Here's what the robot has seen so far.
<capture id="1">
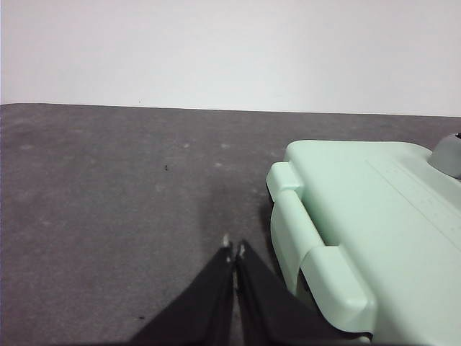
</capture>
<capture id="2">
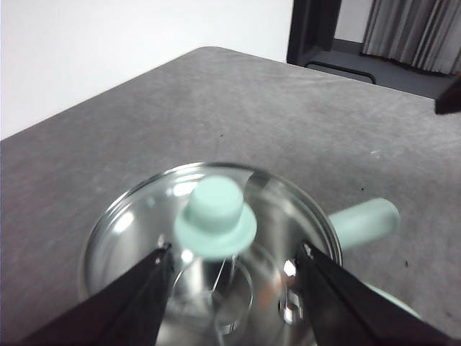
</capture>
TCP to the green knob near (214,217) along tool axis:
55 mm.
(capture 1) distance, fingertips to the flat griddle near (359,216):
144 mm.
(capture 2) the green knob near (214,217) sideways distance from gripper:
Left 13 mm.
